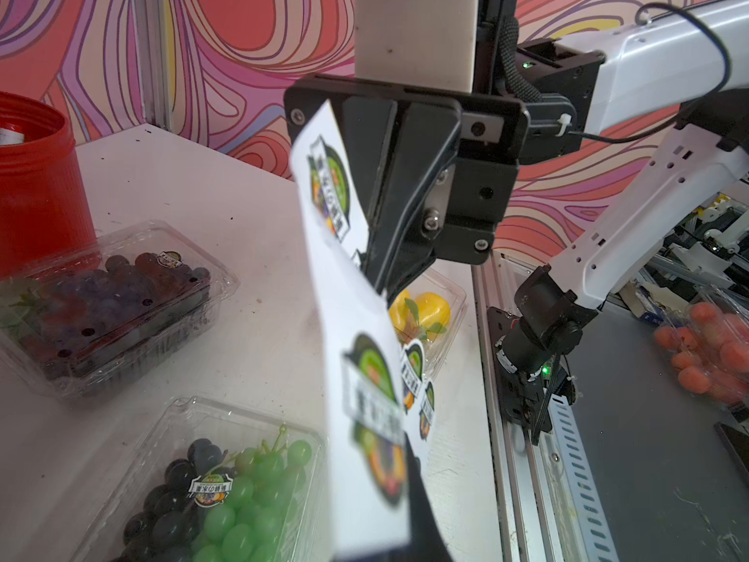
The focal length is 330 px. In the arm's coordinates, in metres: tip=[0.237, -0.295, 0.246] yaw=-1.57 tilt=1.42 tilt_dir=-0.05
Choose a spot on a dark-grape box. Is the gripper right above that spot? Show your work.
Dark-grape box: pixel (93, 308)
Where the gripper would land: below the picture
Offset right in the picture ~ -0.208 m
Offset up in the picture ~ 0.154 m
Picture right, in the arm's axes = (cos(yaw), sin(yaw)) = (cos(-1.57), sin(-1.57)) = (0.001, -1.000)
Picture up, in the arm's axes = (-sin(yaw), cos(yaw)) = (1.000, 0.001)
Move = offset right * picture right + offset up * picture up = -0.208 * (0.001, -1.000) + 0.154 * (1.000, 0.001) = (0.154, 0.208) m
Target = tip + move = (0.237, -0.295) + (0.154, 0.208) = (0.391, -0.087) m
Distance to move = sqrt(0.154**2 + 0.208**2) = 0.259 m
Lined up (within 0.02 m)? 0.259 >= 0.02, so no
